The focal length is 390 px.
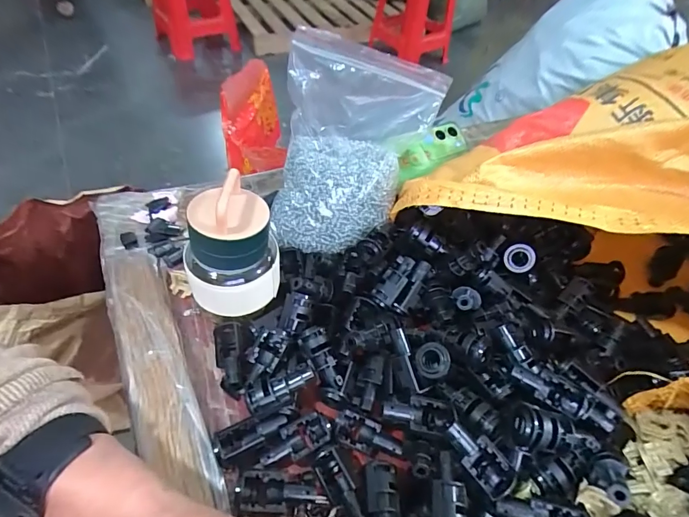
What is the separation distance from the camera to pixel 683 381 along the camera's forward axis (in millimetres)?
272

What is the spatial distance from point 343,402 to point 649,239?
1.345 feet

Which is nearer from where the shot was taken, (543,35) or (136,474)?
(136,474)

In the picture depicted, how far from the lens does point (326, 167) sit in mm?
367

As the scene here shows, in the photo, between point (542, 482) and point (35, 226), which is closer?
point (542, 482)

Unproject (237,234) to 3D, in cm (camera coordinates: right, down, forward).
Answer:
(-7.7, -1.8, 28.5)

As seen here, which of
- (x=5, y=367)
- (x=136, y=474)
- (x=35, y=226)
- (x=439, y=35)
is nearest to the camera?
(x=136, y=474)

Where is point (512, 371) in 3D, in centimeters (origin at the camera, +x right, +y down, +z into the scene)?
(12.6, 8.5, 29.5)

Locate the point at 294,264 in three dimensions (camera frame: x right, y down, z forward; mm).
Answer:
(-50, 6, 391)

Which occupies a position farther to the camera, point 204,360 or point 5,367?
point 204,360

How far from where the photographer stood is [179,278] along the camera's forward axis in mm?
377

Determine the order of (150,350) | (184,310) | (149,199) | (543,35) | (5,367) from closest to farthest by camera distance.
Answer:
(5,367), (150,350), (184,310), (149,199), (543,35)

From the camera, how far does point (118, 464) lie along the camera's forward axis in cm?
21.6

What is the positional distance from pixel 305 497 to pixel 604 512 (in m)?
0.20

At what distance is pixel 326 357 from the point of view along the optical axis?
1.030 ft

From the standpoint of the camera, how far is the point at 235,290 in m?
0.31

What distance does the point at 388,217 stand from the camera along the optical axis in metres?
0.40

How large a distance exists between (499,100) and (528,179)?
2.229 feet

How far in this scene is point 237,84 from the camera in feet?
2.40

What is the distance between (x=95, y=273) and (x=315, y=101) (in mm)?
631

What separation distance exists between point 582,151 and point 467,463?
0.26m

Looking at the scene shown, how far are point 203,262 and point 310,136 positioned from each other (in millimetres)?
174

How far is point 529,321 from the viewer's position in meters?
0.37
